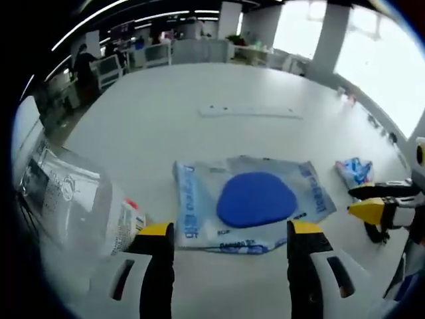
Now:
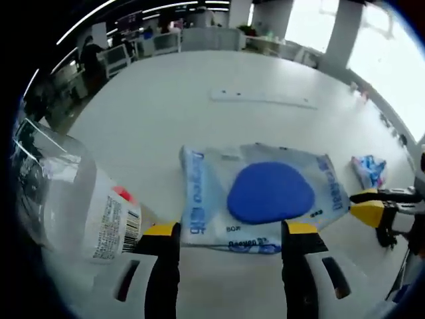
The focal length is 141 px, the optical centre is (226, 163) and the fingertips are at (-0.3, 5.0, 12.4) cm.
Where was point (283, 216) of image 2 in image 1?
[268, 220]
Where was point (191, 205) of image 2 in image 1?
[185, 213]
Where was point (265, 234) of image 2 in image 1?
[252, 236]
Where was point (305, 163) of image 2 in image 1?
[287, 171]
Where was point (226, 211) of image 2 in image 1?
[216, 217]
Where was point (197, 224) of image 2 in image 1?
[190, 229]
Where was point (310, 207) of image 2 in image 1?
[293, 211]
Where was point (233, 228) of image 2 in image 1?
[223, 231]
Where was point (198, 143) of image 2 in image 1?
[188, 156]
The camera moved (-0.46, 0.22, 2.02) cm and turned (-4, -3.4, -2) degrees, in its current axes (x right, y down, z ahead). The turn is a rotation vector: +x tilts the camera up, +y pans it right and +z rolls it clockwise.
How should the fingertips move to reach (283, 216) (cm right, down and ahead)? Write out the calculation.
Match in image 1: (268, 220)
Lens distortion: too large to triangulate
Depth ≈ 13.8 cm
Right of the camera ≈ 6.3 cm
Down from the camera ≈ 5.8 cm
Offset = (right, down, depth) - fingertips = (6.3, 5.8, 13.8) - (-0.3, 5.0, 12.4) = (6.6, 0.8, 1.4) cm
Would the fingertips close on that exact spot? no
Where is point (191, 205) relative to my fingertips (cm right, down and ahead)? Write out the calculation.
Match in image 1: (185, 213)
Lens distortion: small
Corrected for the turn = (185, 213) rotated by (4, 3.4, 2) degrees = (193, 200)
Shift in y = 200 - 205 = -5 px, too small to triangulate
Depth ≈ 13.0 cm
Right of the camera ≈ -3.4 cm
Down from the camera ≈ 4.1 cm
Offset = (right, down, depth) - fingertips = (-3.4, 4.1, 13.0) - (-0.3, 5.0, 12.4) = (-3.1, -0.9, 0.6) cm
Would the fingertips close on that exact spot? maybe
